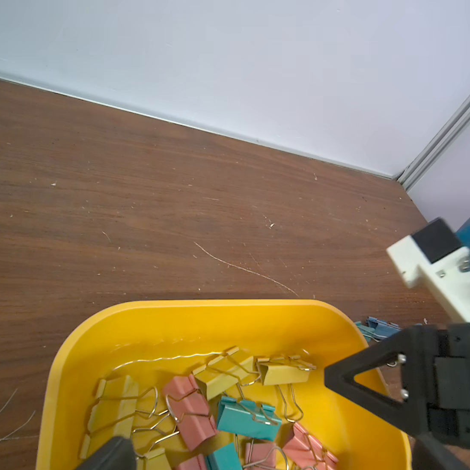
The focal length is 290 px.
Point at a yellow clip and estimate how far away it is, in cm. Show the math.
Pixel: (230, 366)
Endpoints: (198, 385), (253, 357)
Size in the image = √((253 − 198)² + (385 − 357)²) = 62 px
Physical size ≈ 5.5 cm
Distance from the camera = focal length × physical size ÷ size in the image = 290 × 5.5 ÷ 62 = 25.7 cm
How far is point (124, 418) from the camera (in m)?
0.195
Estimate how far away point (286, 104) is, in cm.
51.8
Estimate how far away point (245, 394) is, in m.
0.268
